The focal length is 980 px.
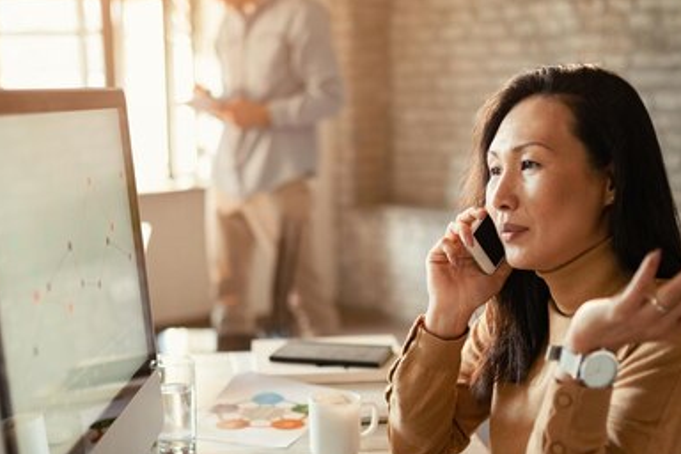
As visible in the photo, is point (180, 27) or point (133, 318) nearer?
point (133, 318)

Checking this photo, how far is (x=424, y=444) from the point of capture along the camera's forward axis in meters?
1.44

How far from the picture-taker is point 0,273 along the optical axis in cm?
85

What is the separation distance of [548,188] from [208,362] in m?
1.01

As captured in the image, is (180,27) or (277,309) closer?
(277,309)

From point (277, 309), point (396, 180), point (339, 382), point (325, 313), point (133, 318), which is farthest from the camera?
point (396, 180)

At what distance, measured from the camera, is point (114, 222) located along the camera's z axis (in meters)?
1.22

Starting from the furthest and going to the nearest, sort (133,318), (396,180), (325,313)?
(396,180)
(325,313)
(133,318)

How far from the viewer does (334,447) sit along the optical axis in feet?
4.83

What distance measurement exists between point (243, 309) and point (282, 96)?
1088 millimetres

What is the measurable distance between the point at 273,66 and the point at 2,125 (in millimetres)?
3466

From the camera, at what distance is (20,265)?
896 mm

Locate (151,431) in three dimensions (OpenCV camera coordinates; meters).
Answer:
(-0.25, 0.27, 1.30)

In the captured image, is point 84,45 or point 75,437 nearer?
point 75,437

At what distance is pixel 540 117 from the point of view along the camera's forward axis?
1.30 m

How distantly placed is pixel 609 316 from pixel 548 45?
417 centimetres

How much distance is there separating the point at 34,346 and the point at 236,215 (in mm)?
3756

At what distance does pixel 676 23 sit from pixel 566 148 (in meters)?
3.42

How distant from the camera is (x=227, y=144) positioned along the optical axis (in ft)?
14.8

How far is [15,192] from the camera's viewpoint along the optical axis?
90 cm

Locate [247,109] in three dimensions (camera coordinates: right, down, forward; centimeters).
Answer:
(-40, -51, 424)

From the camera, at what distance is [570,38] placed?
15.9ft

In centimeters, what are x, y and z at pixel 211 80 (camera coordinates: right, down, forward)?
(-71, -80, 543)
